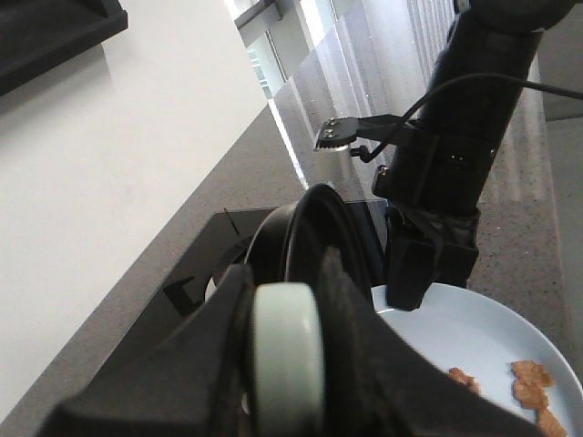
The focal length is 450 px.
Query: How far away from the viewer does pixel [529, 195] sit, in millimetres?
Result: ~533 mm.
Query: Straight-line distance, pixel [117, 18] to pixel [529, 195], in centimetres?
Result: ~59.6 cm.
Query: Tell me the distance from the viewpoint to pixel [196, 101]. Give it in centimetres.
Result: ~89.3 cm.
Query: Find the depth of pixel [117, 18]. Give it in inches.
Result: ~25.2 in.
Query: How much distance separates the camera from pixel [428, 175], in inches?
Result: ~11.6 in.
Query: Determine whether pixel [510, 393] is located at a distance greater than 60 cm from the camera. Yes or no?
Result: No.
